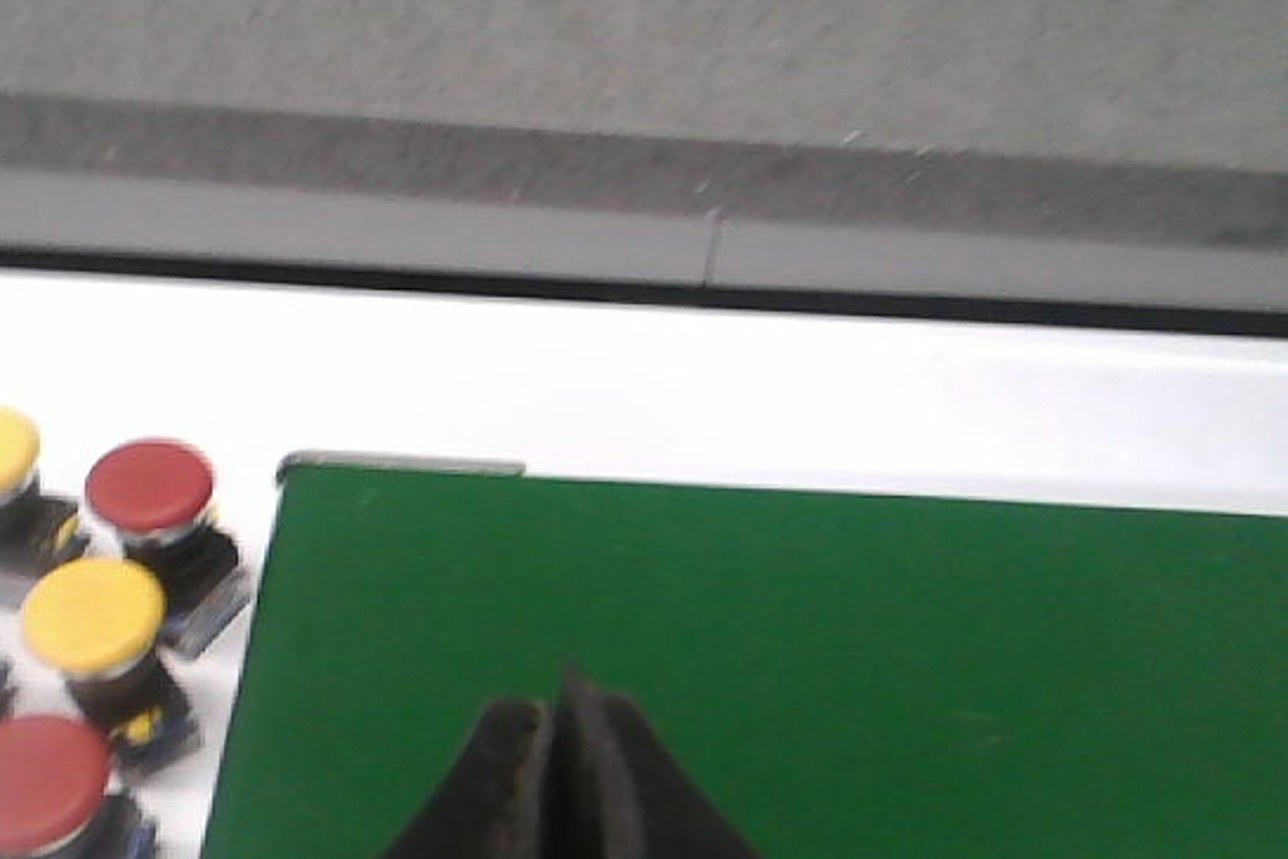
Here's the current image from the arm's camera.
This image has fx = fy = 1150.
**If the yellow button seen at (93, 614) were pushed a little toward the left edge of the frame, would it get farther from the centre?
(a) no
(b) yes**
(b)

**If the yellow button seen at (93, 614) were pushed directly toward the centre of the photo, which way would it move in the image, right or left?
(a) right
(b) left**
(a)

